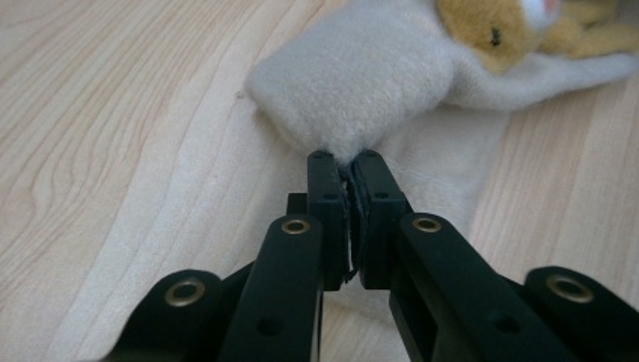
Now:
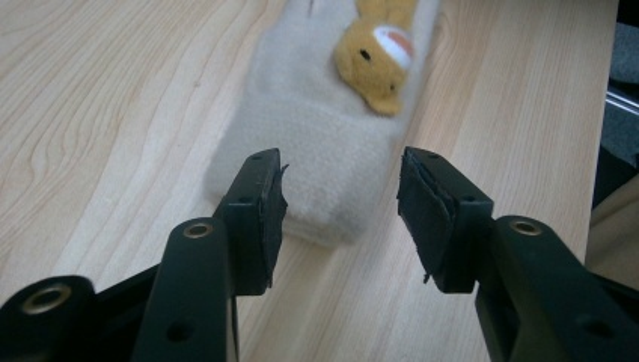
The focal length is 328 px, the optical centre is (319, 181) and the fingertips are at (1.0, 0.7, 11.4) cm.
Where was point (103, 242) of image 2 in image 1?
[118, 304]
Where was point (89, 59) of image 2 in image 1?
[109, 60]
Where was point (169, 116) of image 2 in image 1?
[204, 137]
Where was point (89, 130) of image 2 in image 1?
[105, 152]
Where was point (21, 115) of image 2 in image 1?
[25, 129]
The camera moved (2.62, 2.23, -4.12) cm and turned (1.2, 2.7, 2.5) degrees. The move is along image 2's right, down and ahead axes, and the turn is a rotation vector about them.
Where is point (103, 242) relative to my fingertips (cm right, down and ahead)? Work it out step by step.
Same point in image 1: (118, 304)
Lens distortion: small
With the camera's turn undone = (118, 304) rotated by (-1.2, -2.7, -2.5) degrees = (100, 325)
Disparity in y = 325 - 242 = 83 px
Pixels from centre = 325 - 181 = 144 px
Depth = (focal length * move down - pixels from centre * move ahead) / disparity = (328 * 2.23 - 144 * (-4.12)) / 83 = (731.44 - (-593.28)) / 83 = 1324.72 / 83 = 16.0 cm
Right of the camera = (x - centre x) * depth / focal length = (103 - 319) * 16.0 / 328 = -10.5 cm
Down from the camera = (y - centre y) * depth / focal length = (242 - 181) * 16.0 / 328 = 3.0 cm
From the fingertips = (right, down, depth) - fingertips = (-10.5, 3.0, 16.0) - (1.0, 0.7, 11.4) = (-11.5, 2.3, 4.6) cm
Between the fingers? no
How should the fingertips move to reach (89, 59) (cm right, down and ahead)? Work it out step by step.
Same point in image 1: (109, 60)
Lens distortion: small
With the camera's turn undone = (109, 60) rotated by (-1.2, -2.7, -2.5) degrees = (83, 74)
Disparity in y = 74 - 59 = 15 px
Pixels from centre = 74 - 181 = -107 px
Depth = (focal length * move down - pixels from centre * move ahead) / disparity = (328 * 2.23 - (-107) * (-4.12)) / 15 = (731.44 - 440.84) / 15 = 290.6 / 15 = 19.4 cm
Right of the camera ~ -13.8 cm
Down from the camera ~ -7.2 cm
From the fingertips = (right, down, depth) - fingertips = (-13.8, -7.2, 19.4) - (1.0, 0.7, 11.4) = (-14.8, -7.9, 8.0) cm
Between the fingers? no
